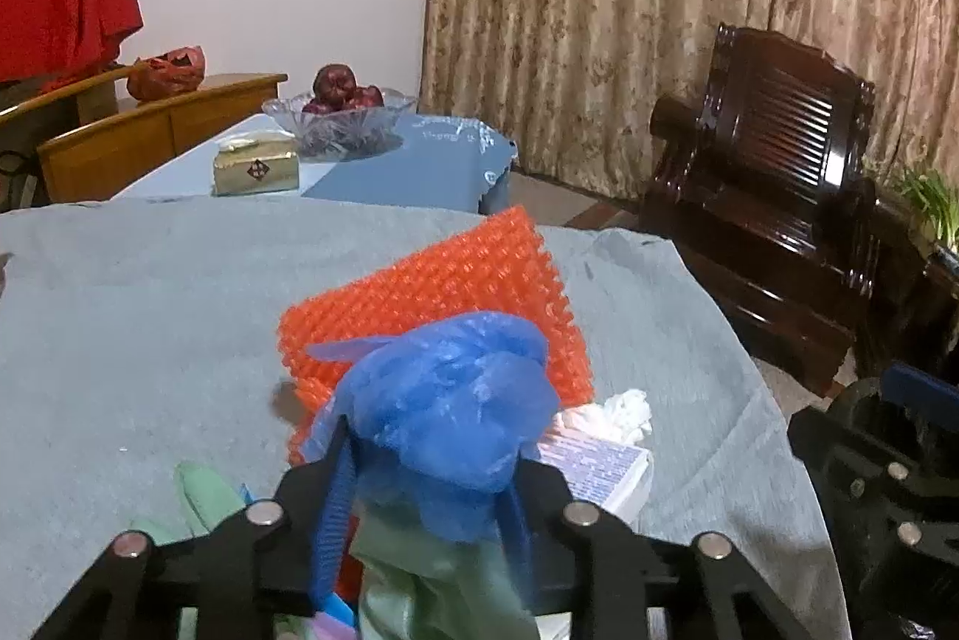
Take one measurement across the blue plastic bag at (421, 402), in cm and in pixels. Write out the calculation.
True span ~ 5.3 cm
Edges: (374, 503), (464, 314)
Apparent span = sqrt((464 - 374)**2 + (503 - 314)**2) = 209 px
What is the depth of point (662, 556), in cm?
6.6
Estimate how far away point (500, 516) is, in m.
0.091
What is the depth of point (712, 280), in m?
1.107
